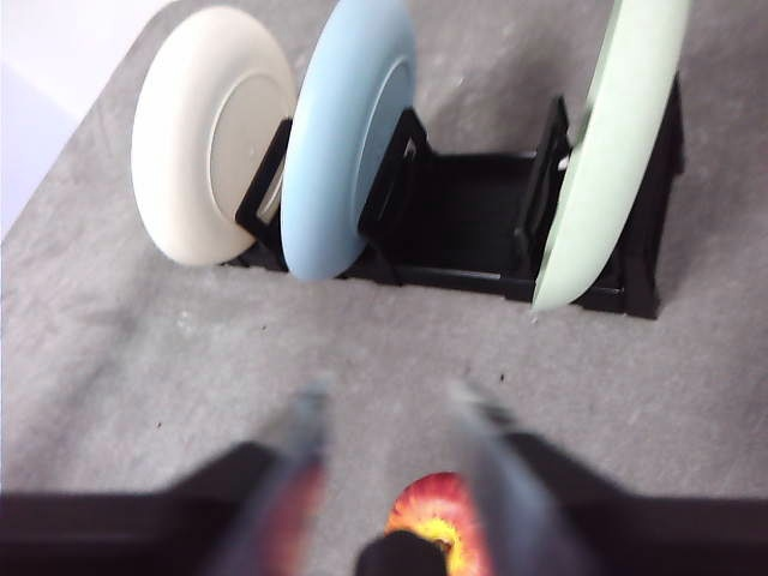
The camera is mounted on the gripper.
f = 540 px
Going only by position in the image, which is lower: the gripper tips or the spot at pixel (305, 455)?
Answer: the spot at pixel (305, 455)
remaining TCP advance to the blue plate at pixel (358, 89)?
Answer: 7.4 inches
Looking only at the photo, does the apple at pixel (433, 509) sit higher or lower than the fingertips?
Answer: lower
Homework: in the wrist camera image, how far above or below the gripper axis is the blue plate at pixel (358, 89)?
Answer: up by 2.6 inches
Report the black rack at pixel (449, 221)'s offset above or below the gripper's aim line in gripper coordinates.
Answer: down by 1.3 inches
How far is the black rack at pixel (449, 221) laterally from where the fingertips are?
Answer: right by 1.7 inches
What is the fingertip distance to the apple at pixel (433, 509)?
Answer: 6.3 inches
